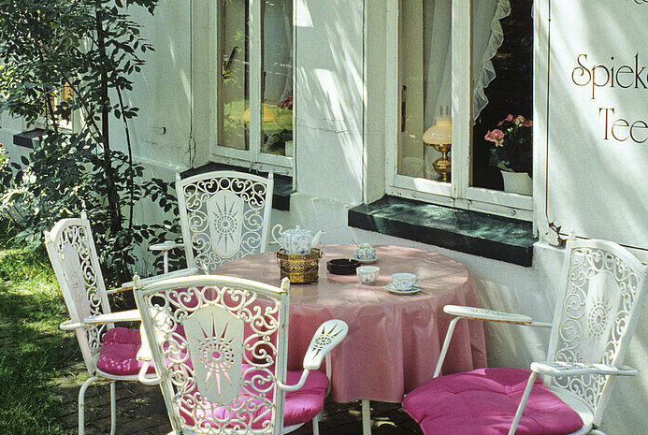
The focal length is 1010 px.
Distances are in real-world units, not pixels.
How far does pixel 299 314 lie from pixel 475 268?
3.45 ft

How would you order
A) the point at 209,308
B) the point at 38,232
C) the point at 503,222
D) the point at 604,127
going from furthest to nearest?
the point at 38,232, the point at 503,222, the point at 604,127, the point at 209,308

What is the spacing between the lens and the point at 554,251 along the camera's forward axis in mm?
4180

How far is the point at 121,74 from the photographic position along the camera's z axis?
7608mm

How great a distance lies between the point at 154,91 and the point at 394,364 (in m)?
3.89

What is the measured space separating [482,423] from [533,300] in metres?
0.96

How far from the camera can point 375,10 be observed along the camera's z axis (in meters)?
5.11

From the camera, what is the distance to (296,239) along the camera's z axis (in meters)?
4.23

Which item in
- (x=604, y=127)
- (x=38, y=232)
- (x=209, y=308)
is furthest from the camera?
(x=38, y=232)

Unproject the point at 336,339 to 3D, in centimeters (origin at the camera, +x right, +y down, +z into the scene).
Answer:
(4, 42, 353)

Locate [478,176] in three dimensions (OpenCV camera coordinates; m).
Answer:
(0.74, -0.20, 4.84)

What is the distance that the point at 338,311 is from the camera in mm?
3863

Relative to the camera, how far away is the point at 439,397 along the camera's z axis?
3738mm

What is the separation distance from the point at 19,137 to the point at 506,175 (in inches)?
243

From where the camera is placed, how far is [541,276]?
14.0ft

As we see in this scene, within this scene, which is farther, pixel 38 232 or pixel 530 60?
pixel 38 232

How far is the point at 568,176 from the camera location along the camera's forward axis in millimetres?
4102

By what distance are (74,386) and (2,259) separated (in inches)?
124

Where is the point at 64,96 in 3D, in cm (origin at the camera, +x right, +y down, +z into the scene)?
(-223, -104, 855)

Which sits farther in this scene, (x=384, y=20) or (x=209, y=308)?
(x=384, y=20)

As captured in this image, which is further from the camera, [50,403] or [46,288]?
[46,288]

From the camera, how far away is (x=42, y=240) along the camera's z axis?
6.81 meters

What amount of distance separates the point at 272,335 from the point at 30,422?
4.38ft
